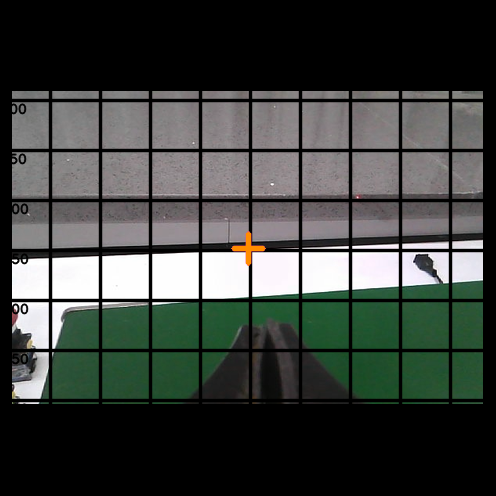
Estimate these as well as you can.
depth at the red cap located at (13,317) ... 35.5 centimetres
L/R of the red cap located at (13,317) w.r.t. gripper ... Left
